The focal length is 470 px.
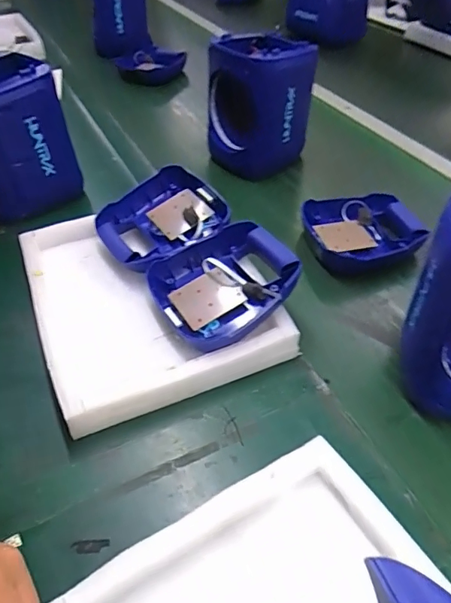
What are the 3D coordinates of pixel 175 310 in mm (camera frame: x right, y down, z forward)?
(-65, 12, 611)

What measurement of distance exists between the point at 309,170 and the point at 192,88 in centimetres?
48.0

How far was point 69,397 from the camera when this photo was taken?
1.672 feet

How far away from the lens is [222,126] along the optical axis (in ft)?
3.067

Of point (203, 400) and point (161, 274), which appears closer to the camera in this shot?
point (203, 400)

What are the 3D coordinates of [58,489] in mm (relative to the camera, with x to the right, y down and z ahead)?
(-170, 191, 478)

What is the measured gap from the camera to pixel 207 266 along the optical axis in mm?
635

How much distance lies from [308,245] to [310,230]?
0.025 metres

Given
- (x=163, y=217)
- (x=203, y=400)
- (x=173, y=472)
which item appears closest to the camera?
(x=173, y=472)

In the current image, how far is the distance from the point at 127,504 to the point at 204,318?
8.99 inches

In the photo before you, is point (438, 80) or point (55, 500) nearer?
point (55, 500)

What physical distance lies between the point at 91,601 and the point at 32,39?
1600mm

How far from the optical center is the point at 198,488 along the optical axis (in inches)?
18.82

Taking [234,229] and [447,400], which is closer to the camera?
[447,400]

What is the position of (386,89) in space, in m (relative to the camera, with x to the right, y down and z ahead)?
(0.530, -0.697, 1.545)

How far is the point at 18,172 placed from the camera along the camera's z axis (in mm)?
776

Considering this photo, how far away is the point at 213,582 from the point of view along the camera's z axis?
0.410 metres

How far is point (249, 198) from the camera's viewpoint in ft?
3.319

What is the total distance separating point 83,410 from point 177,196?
1.243 ft

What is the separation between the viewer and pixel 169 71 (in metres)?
1.331

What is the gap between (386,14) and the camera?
1805mm

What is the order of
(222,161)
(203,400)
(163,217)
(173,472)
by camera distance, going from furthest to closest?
(222,161), (163,217), (203,400), (173,472)

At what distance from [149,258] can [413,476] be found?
428 mm
